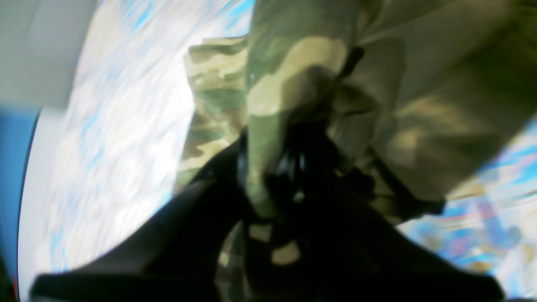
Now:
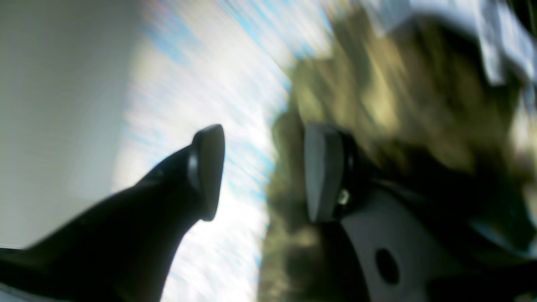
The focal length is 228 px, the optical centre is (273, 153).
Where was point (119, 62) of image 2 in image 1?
out of view
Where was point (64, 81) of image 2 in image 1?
out of view
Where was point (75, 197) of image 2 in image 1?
[48, 62]
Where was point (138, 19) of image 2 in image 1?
out of view
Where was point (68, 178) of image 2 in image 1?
[39, 35]
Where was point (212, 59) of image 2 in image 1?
out of view
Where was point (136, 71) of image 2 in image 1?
out of view
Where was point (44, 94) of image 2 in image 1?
out of view
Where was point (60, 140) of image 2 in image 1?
out of view
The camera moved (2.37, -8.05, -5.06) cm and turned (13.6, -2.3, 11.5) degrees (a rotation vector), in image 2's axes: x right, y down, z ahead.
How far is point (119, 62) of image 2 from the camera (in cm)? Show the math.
Same point in image 1: out of view, so can't triangulate
Estimated depth ≈ 54.6 cm
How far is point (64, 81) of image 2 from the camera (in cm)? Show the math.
Same point in image 1: out of view, so can't triangulate
Estimated depth ≈ 49.1 cm
